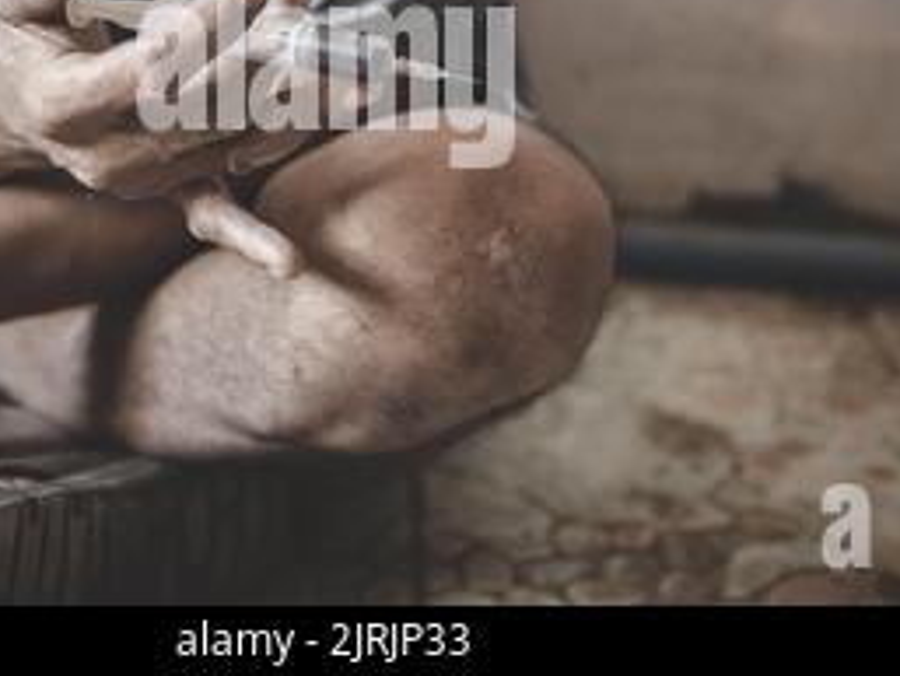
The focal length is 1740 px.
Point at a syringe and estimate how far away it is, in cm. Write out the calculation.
Pixel: (281, 40)
Edges: (68, 1), (481, 82)
Span in pixels = sqrt((481 - 68)^2 + (82 - 1)^2) = 421 px
Real span: about 16.1 cm
Distance from the camera = focal length * real span / span in pixels = 1740 * 16.1 / 421 = 66.5 cm
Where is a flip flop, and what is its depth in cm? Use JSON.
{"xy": [78, 537], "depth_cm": 69.7}
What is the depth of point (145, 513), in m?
0.714
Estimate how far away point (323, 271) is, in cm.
68.2
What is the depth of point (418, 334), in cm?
66.9
